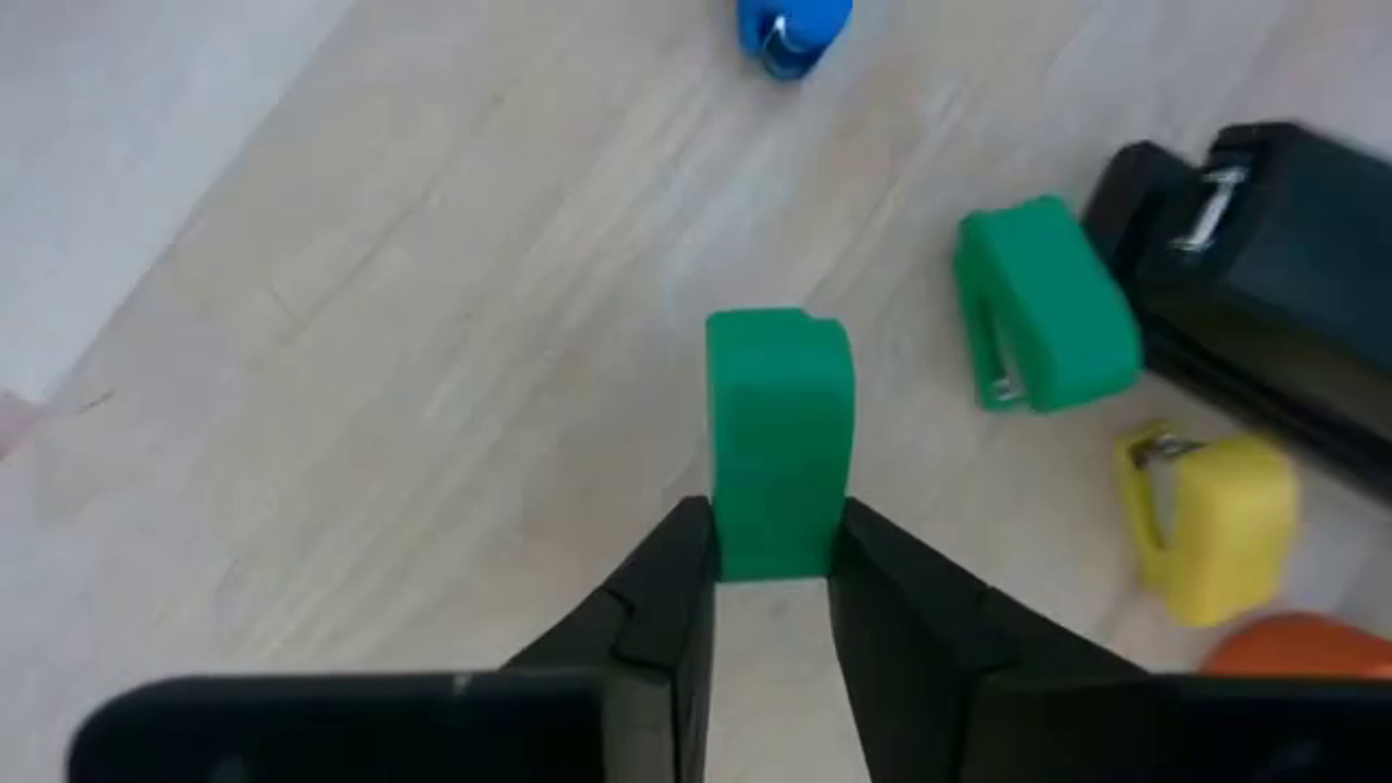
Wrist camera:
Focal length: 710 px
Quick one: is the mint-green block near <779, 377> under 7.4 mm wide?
No
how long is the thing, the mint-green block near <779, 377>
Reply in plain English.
End to end, the mint-green block near <779, 377> spans about 1.5 in.
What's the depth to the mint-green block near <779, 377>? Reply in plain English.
The z-distance from the camera to the mint-green block near <779, 377> is 3.5 in.
